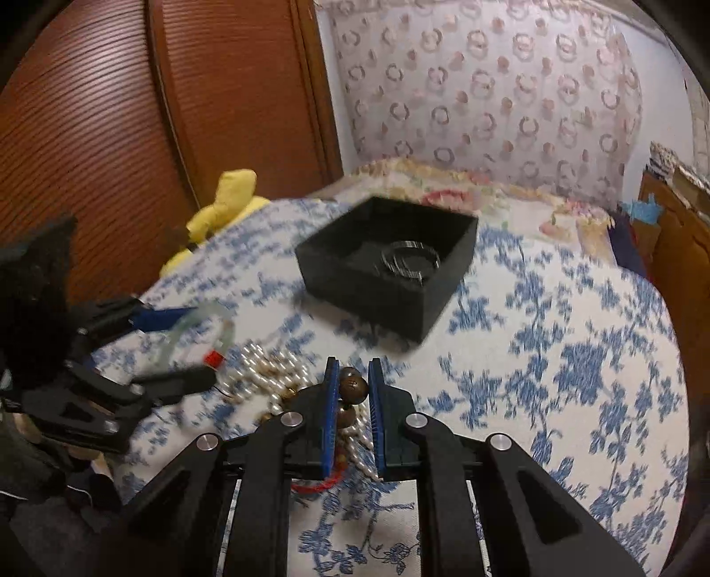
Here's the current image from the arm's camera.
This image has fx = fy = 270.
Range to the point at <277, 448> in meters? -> 0.066 metres
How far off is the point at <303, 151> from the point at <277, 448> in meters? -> 1.337 metres
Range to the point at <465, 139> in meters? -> 1.629 metres
